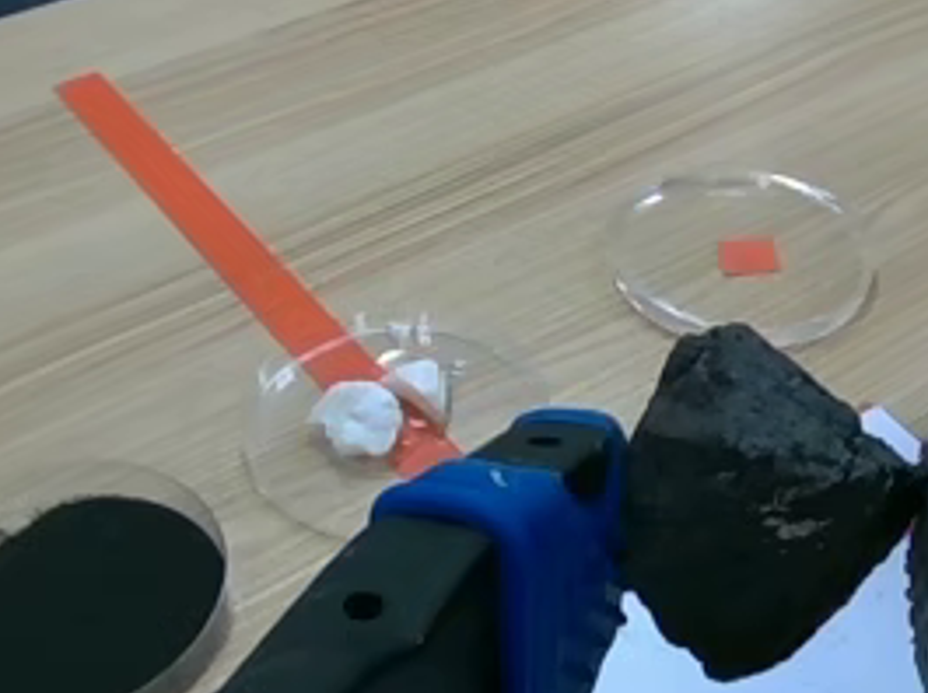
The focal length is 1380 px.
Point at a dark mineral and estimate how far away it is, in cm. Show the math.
Position in the image: (765, 505)
Opposite edges: (648, 603), (829, 394)
Apparent size = sqrt((829 - 648)^2 + (603 - 394)^2) = 276 px
Real size: about 2.9 cm
Distance = focal length * real size / apparent size = 1380 * 2.9 / 276 = 14.5 cm
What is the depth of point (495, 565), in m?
0.117
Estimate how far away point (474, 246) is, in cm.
48.0
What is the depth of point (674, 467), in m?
0.139
